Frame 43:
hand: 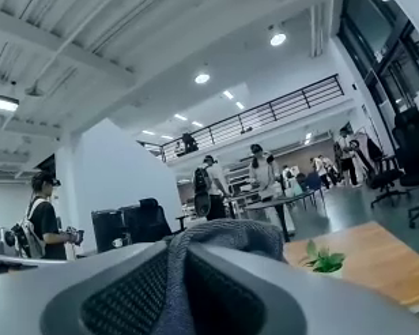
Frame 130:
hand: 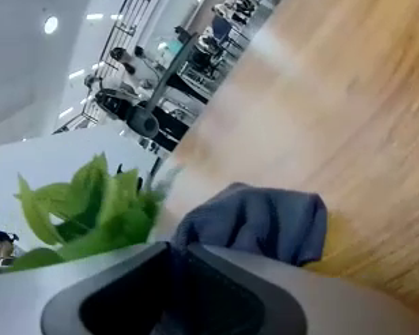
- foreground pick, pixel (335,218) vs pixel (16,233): Pixel (335,218).
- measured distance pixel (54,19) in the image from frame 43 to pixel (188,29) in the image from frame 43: 1.3m.
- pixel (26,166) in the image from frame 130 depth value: 3.0m.
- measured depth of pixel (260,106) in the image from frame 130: 0.3m.
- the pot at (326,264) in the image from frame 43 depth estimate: 0.8m.
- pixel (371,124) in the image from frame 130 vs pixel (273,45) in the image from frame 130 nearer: Pixel (371,124) in the image from frame 130.
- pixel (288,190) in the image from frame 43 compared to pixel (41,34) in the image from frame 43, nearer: Pixel (41,34) in the image from frame 43.
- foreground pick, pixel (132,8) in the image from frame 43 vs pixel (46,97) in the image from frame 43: Pixel (132,8) in the image from frame 43.
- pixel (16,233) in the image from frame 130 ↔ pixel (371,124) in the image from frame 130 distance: 3.5m.
